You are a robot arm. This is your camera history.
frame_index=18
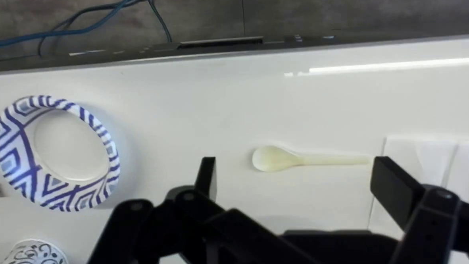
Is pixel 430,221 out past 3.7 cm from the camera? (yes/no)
Yes

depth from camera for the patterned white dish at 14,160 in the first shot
The patterned white dish at 14,160 in the first shot sits about 36.5 cm away.

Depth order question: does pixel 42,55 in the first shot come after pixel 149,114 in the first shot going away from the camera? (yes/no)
Yes

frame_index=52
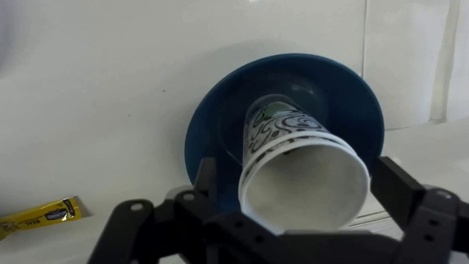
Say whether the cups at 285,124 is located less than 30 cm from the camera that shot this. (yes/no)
Yes

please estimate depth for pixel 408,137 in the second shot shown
It's 33.8 cm away.

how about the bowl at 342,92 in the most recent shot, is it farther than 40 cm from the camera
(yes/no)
No

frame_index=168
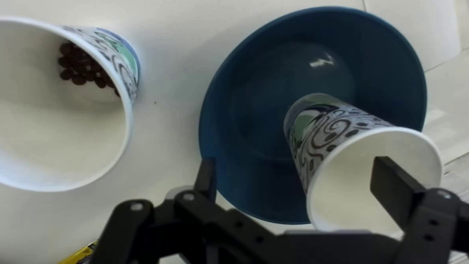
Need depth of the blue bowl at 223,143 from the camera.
That's 25.9 cm.

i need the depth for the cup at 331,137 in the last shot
Depth: 18.2 cm.

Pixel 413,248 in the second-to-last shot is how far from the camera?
Estimated at 7.7 cm.

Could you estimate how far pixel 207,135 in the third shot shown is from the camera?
The camera is 22.2 cm from pixel 207,135 in the third shot shown.

